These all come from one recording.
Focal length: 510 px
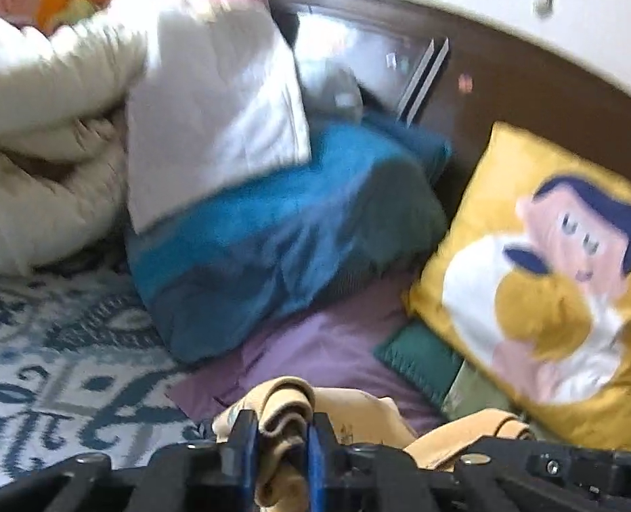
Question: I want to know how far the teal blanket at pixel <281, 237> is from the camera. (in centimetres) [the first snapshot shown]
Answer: 62.1

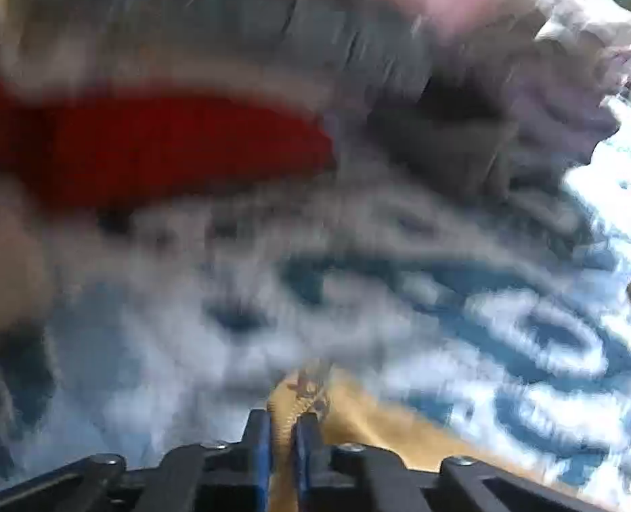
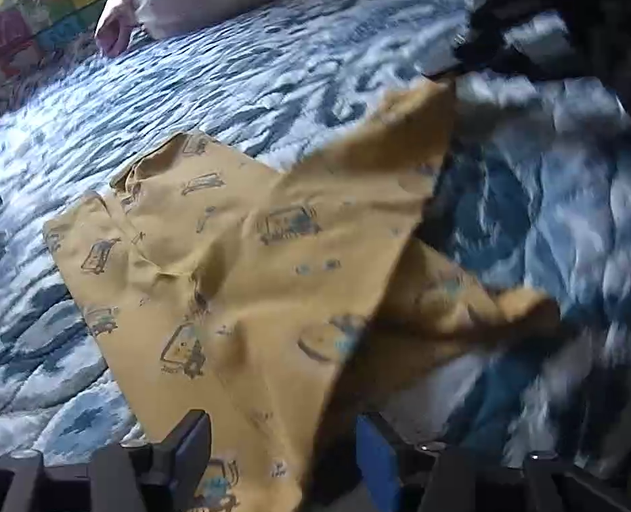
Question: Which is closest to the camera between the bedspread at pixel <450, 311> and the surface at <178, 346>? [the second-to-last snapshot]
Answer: surface at <178, 346>

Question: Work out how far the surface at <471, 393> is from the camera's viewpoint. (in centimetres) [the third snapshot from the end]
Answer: 56.6

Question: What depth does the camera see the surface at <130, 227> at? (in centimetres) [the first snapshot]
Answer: 70.9

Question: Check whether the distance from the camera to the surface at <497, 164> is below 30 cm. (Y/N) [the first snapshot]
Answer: N.

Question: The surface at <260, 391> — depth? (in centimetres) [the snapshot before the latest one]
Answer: 17.9

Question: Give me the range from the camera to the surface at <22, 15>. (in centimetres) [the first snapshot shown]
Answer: 114.6

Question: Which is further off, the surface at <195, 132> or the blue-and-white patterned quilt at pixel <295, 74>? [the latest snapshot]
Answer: blue-and-white patterned quilt at pixel <295, 74>

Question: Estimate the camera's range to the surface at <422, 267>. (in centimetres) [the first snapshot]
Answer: 68.4

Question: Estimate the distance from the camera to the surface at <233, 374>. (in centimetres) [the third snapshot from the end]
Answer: 58.7

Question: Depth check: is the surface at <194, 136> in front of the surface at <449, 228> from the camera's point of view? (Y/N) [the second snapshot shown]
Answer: Y.

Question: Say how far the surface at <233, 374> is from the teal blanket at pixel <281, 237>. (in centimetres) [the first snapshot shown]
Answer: 17.7

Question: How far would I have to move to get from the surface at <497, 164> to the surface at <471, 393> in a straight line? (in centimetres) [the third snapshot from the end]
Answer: 31.1

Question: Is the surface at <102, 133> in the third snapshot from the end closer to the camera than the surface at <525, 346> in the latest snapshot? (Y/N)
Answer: N.

